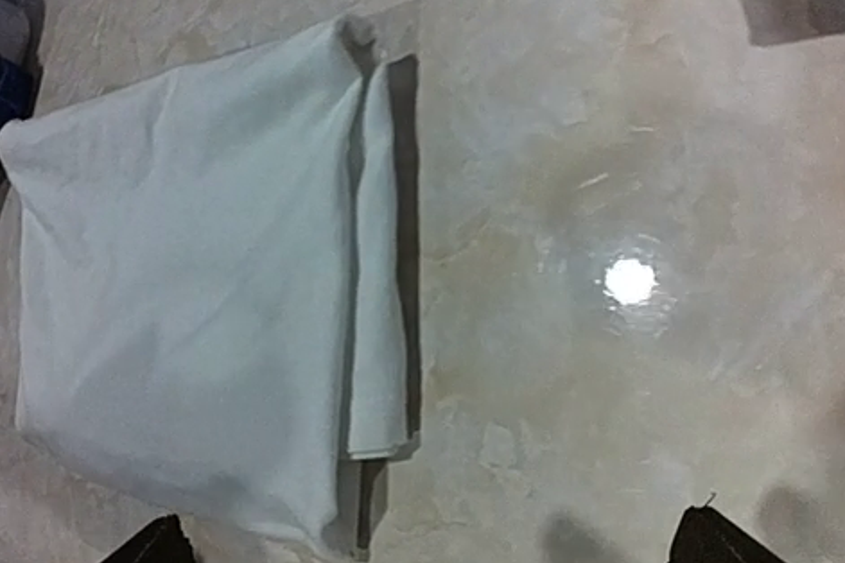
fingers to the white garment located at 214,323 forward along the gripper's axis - 0.145 m
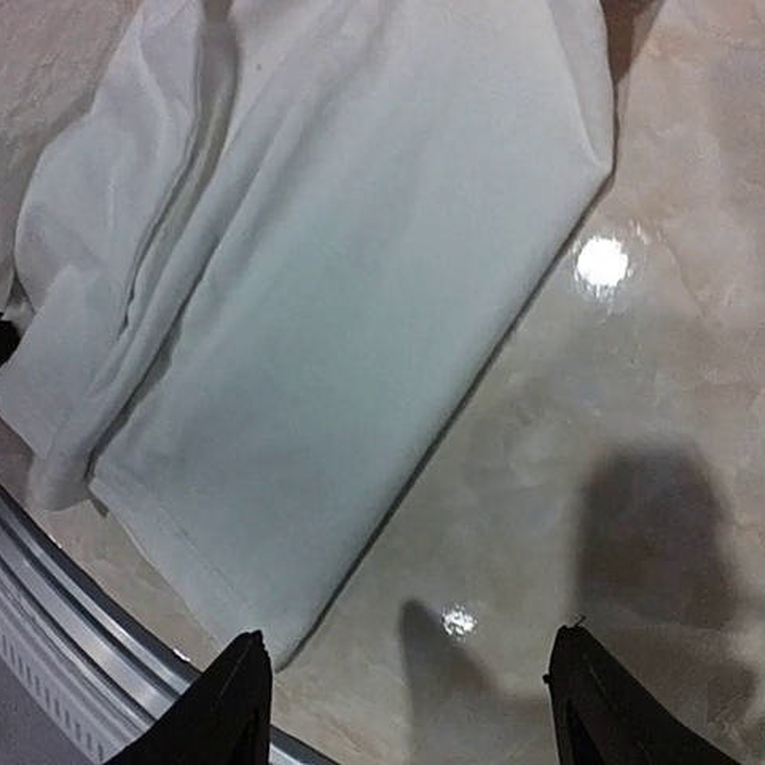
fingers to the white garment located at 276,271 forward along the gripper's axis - 0.117 m
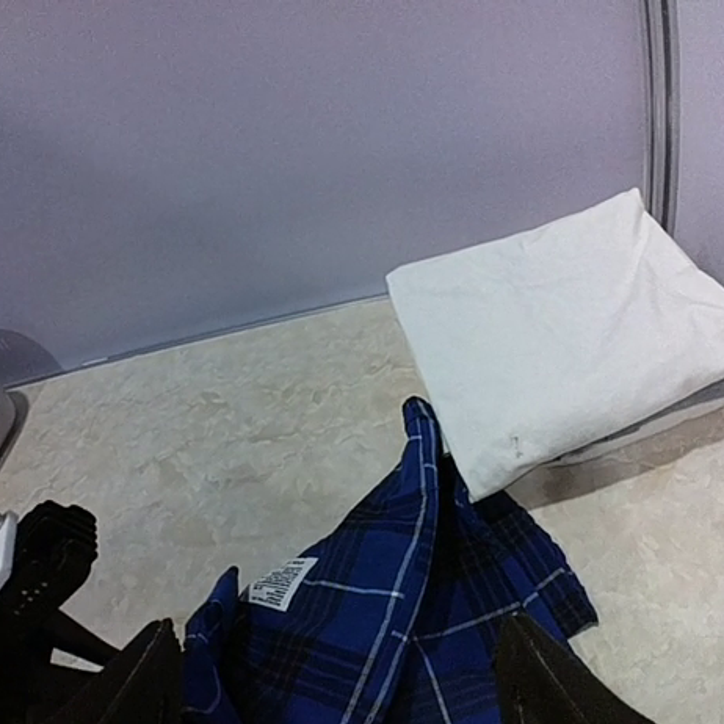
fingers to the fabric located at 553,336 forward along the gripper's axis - 0.308 m
